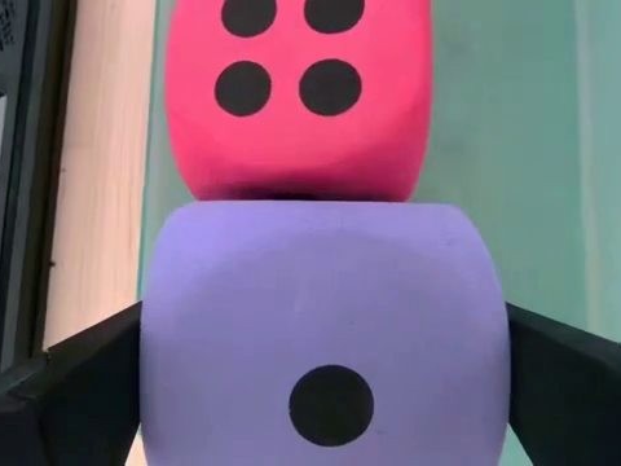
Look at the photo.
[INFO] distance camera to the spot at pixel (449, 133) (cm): 20
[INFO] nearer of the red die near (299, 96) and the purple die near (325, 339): purple die
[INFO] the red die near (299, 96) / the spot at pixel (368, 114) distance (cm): 2
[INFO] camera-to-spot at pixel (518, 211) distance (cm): 19
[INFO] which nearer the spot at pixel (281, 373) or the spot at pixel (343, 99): spot at pixel (281, 373)
